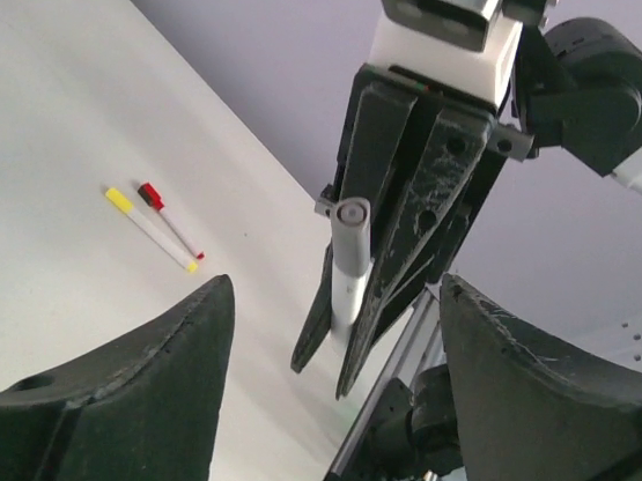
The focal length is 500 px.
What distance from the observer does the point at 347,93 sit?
2.403 ft

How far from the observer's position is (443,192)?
0.651 ft

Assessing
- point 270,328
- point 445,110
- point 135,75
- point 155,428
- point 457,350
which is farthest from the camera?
point 135,75

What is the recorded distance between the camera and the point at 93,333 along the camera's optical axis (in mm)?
444

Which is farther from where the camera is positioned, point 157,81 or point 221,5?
point 221,5

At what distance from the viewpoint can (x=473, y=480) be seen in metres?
0.112

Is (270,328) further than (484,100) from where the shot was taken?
Yes

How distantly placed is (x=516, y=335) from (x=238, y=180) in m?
0.613

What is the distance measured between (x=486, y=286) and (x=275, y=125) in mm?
422

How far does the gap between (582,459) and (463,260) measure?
737 millimetres

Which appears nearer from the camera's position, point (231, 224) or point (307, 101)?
point (231, 224)

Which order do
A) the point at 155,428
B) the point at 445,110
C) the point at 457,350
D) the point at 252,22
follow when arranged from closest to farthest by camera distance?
the point at 155,428
the point at 457,350
the point at 445,110
the point at 252,22

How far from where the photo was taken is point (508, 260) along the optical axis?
74.5 centimetres

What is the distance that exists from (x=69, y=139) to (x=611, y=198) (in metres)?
0.674

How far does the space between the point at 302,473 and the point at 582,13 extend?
621 millimetres

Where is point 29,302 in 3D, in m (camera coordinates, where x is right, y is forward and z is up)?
(-0.243, 0.426, -0.052)

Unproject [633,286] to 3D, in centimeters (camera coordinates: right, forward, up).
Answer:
(44.3, 68.4, -6.5)

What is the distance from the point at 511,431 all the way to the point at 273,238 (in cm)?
58.2

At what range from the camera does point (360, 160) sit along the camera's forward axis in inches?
8.07

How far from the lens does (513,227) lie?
0.720 meters

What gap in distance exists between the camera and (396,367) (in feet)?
2.186

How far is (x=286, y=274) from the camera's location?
2.087ft

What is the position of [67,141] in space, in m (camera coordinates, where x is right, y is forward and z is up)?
(-0.272, 0.541, 0.107)
